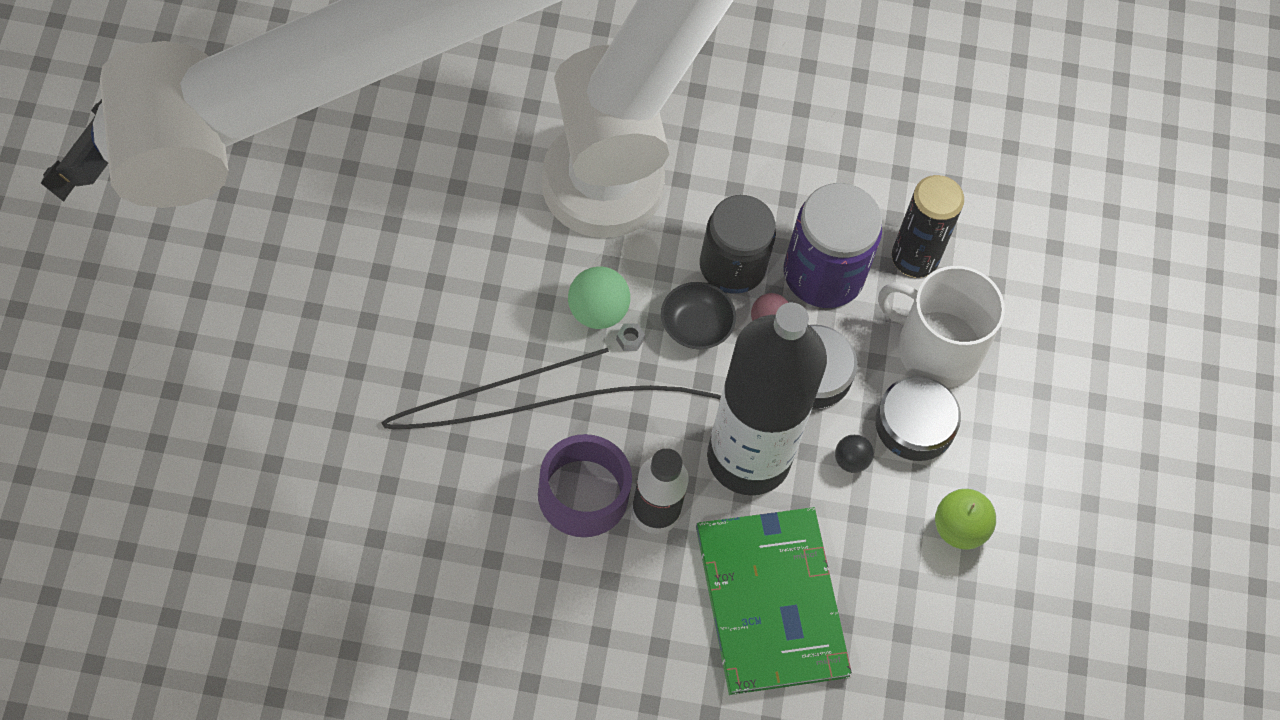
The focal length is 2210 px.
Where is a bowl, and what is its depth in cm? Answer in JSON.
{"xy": [698, 315], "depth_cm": 233.8}
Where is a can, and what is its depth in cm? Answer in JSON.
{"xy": [918, 418], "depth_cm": 227.1}
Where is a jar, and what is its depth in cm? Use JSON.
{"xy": [738, 244], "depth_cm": 227.5}
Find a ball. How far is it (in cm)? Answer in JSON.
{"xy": [854, 453], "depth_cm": 224.4}
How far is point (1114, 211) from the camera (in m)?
2.443
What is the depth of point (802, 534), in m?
2.228
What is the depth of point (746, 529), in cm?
222.5
